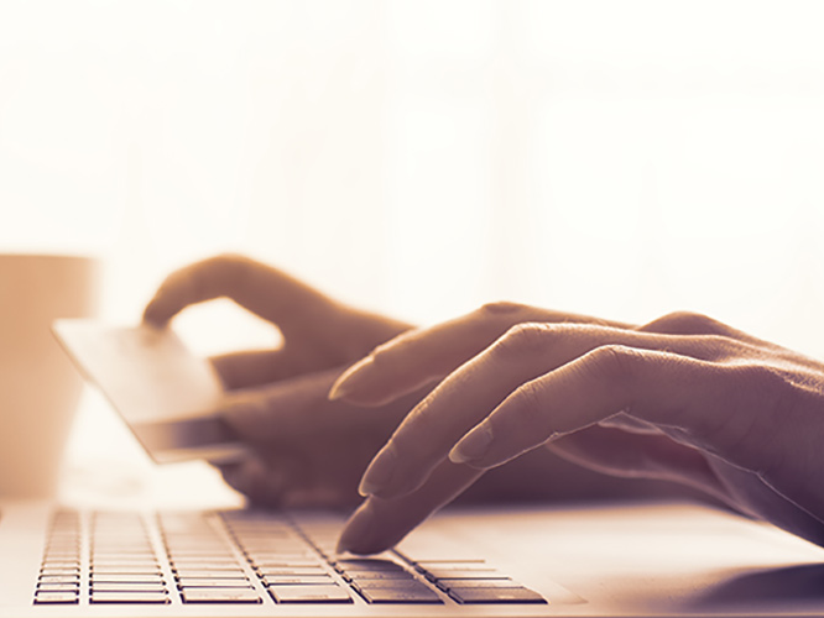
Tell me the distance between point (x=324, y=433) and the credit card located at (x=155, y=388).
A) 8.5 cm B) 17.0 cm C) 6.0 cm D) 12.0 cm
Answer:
A
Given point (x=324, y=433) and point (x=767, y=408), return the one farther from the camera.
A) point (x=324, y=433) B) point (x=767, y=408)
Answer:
A
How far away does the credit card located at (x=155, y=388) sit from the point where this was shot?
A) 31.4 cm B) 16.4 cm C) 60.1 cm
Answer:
C
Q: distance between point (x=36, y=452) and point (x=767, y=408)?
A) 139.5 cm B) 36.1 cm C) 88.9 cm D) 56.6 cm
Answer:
B
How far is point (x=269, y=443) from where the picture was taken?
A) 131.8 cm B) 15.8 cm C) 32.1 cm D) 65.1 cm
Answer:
D
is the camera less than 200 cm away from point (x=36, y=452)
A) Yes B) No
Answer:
A
